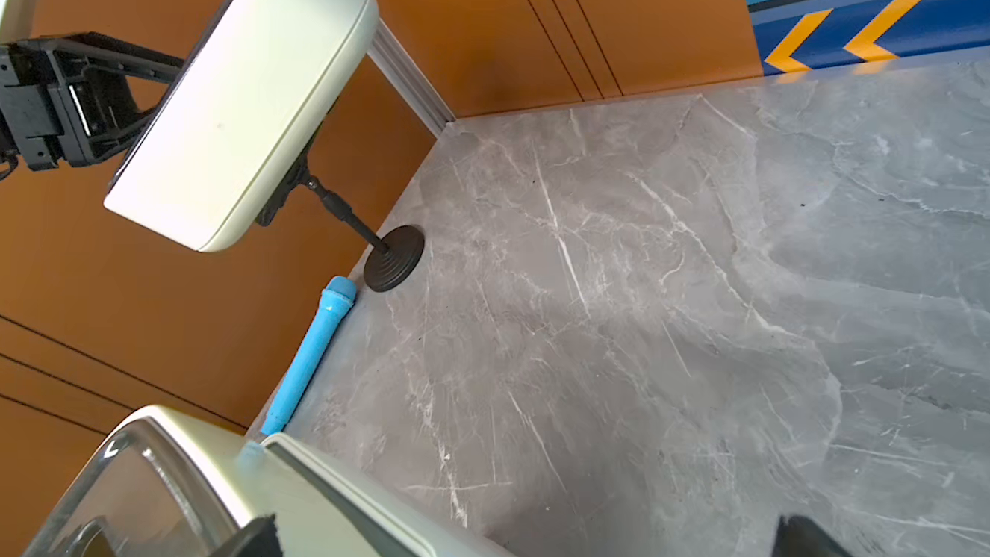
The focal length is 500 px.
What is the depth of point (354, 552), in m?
0.184
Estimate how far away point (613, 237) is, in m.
0.588
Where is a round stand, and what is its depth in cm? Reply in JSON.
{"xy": [390, 264], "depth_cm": 78.6}
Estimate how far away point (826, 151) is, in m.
0.502
